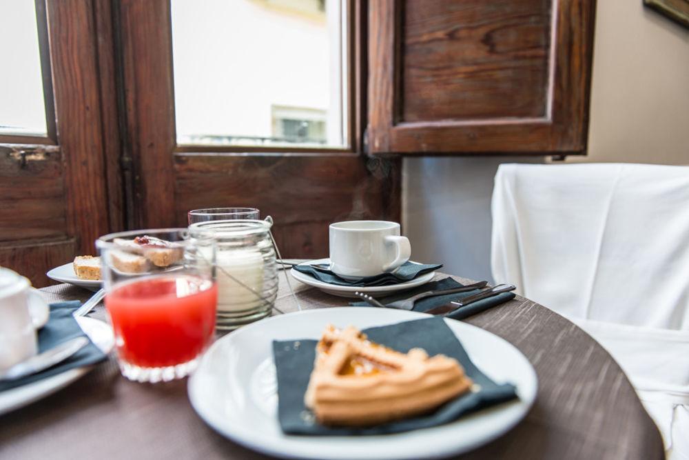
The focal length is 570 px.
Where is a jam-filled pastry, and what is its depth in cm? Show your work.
Position in the image: (377, 380)
Endpoints: (311, 378), (470, 384)
Apparent size = √((470 − 311)² + (384 − 378)²) = 159 px
Actual size ≈ 9.4 cm
Distance from the camera = focal length × actual size / apparent size = 570 × 9.4 / 159 = 33.7 cm
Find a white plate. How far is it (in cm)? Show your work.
Position in the image: (354, 289)
Endpoints: (292, 276), (431, 279)
Apparent size = √((431 − 292)² + (279 − 276)²) = 139 px
Actual size ≈ 14.6 cm
Distance from the camera = focal length × actual size / apparent size = 570 × 14.6 / 139 = 59.9 cm
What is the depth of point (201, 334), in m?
0.414
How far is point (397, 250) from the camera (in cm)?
59.9
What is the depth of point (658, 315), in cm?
83.0
